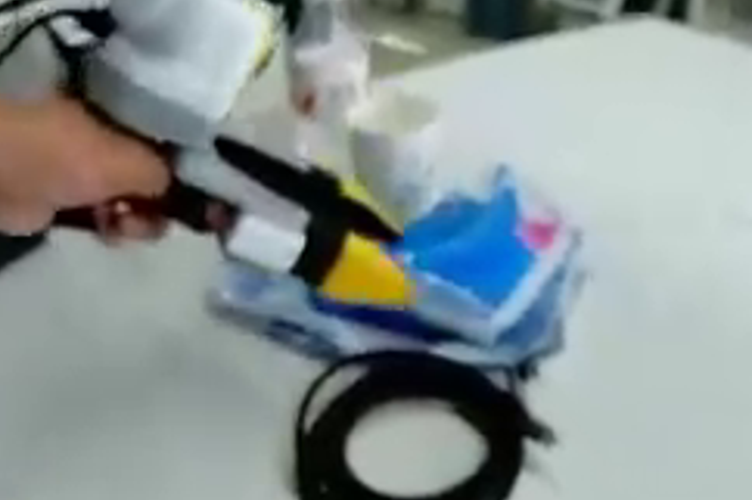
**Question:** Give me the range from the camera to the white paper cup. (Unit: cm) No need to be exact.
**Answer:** 44 cm.

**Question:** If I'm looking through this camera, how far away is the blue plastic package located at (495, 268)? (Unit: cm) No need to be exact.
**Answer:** 38 cm.

